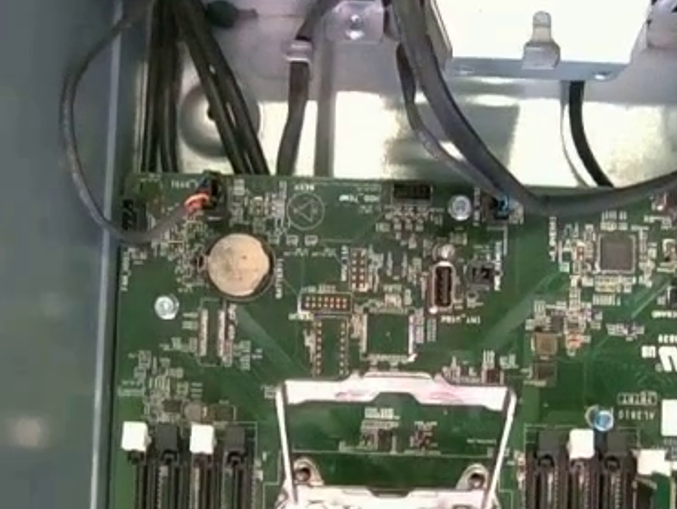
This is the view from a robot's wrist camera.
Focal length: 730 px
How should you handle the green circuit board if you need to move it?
Hold it by its edges and avoid touching the components or pulling on the attached cables.
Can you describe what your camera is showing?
A green motherboard sits inside a metal computer case, with black cables along the top, a silver coin cell battery, a metal bracket at the bottom centre and memory slots on either side of it.
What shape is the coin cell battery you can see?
Round and flat, like a disc
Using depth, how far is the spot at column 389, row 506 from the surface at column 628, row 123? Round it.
6 inches
